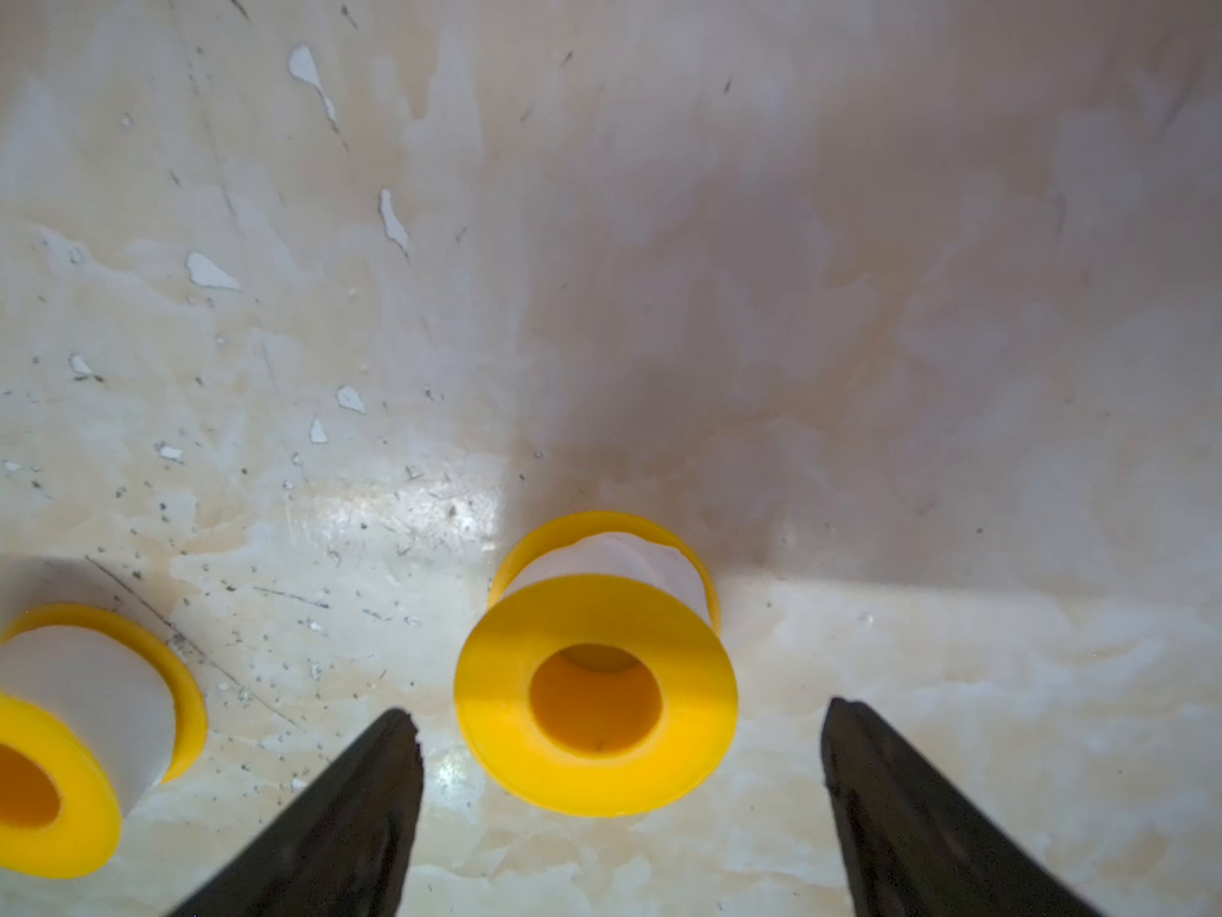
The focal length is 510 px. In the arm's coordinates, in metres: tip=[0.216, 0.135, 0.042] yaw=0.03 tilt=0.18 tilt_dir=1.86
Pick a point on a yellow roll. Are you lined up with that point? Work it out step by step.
Yellow roll: pixel (597, 685)
Where the gripper would land: (634, 616)
Gap right in the image ≈ -0.008 m
Gap up in the image ≈ -0.009 m
Image right, in the arm's axes = (cos(yaw), sin(yaw)) = (cos(0.03), sin(0.03)) = (1.000, 0.030)
Image up, in the arm's axes = (-sin(yaw), cos(yaw)) = (-0.030, 1.000)
Move = gap right · image right + gap up · image up = -0.008 · (1.000, 0.030) + (-0.009) · (-0.030, 1.000) = (-0.008, -0.009) m
New position = tip + move = (0.216, 0.135) + (-0.008, -0.009) = (0.208, 0.126) m
Length of the move = √((-0.008)² + (-0.009)²) = 0.012 m
Lined up (within 0.02 m)? 0.012 < 0.02, so yes
